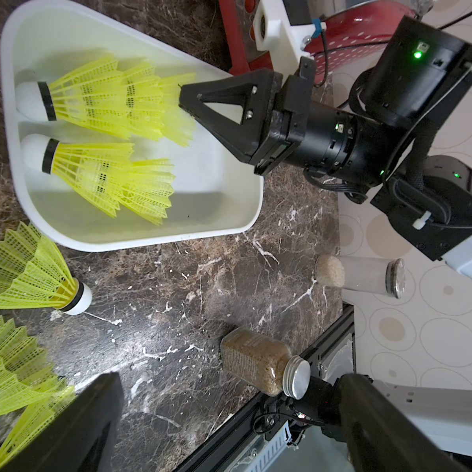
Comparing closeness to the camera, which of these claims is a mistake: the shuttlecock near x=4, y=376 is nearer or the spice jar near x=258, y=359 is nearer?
The spice jar is nearer
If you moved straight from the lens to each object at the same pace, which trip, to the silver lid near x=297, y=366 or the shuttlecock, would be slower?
The silver lid
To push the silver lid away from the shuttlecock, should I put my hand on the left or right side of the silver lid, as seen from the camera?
Left
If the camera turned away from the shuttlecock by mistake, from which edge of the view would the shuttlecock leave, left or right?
Left
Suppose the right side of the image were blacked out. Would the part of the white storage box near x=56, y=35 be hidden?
No
